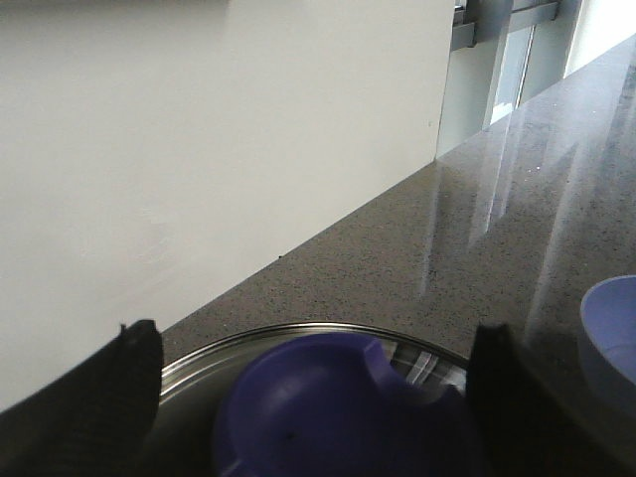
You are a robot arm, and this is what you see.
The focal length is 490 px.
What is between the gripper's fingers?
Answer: a dark blue, rounded object
Say the depth of the spot at pixel (328, 407). [mm]
Answer: Looks like 155 mm.
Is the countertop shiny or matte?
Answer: shiny
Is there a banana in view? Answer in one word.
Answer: no
